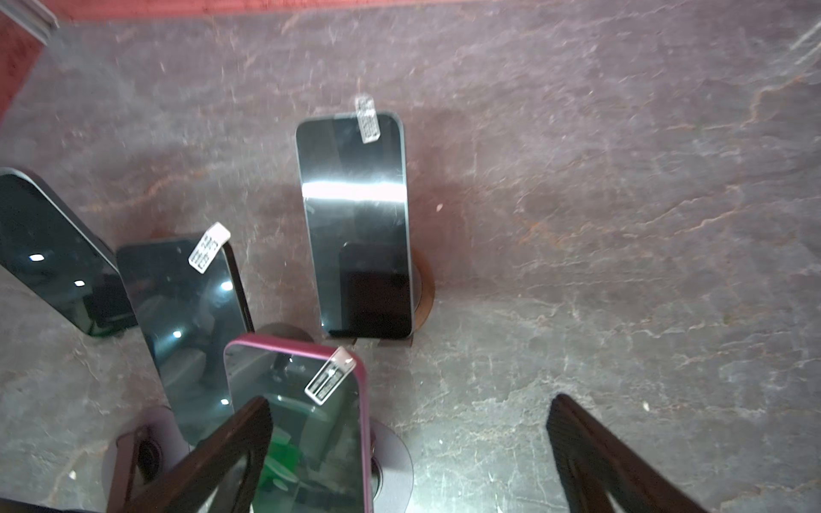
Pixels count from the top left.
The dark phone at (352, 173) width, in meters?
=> about 0.069 metres
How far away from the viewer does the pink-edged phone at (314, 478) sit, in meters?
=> about 0.140 metres
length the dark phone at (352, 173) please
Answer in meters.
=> about 0.142 metres
